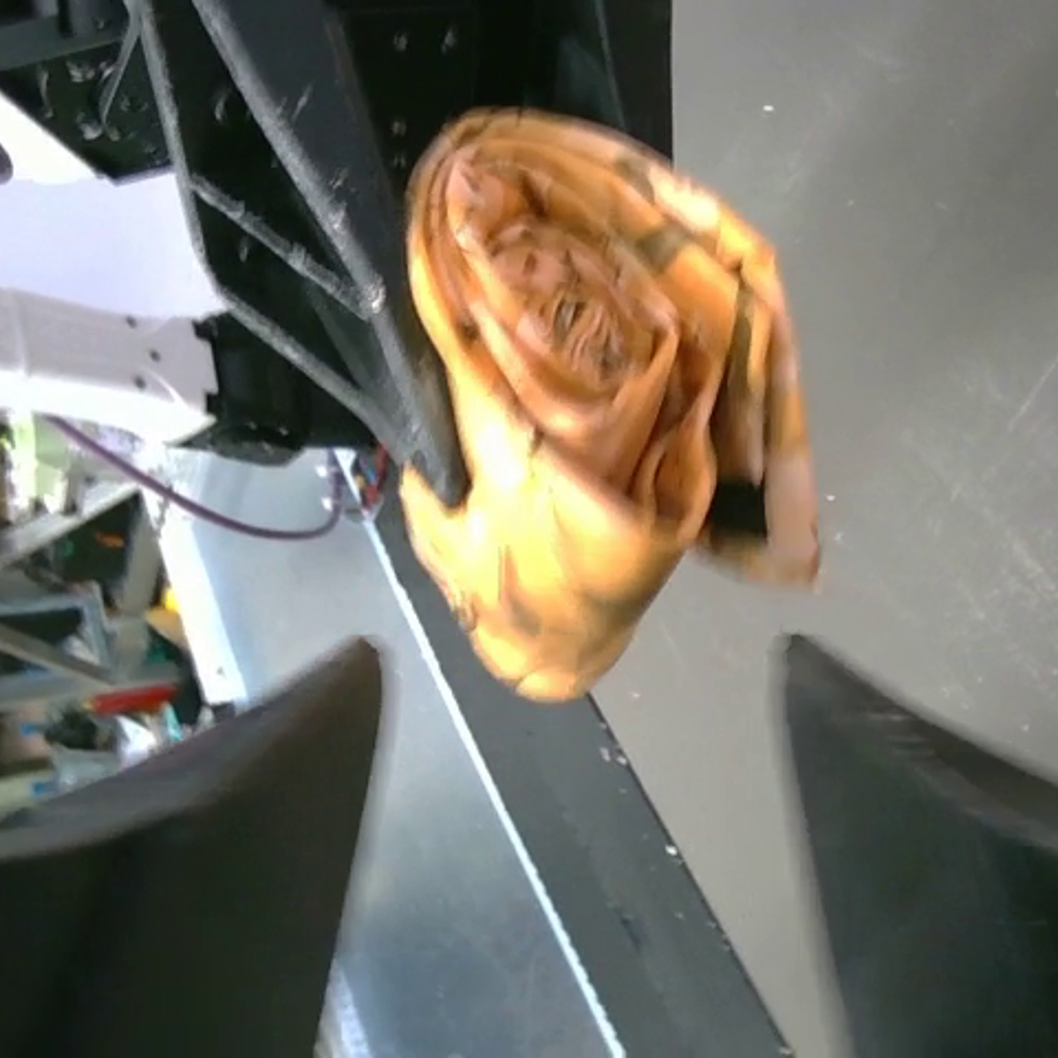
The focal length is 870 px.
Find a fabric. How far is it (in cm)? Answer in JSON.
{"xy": [602, 309], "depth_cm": 13.5}
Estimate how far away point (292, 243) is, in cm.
16.5
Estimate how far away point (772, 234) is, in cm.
37.1
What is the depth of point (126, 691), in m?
3.166
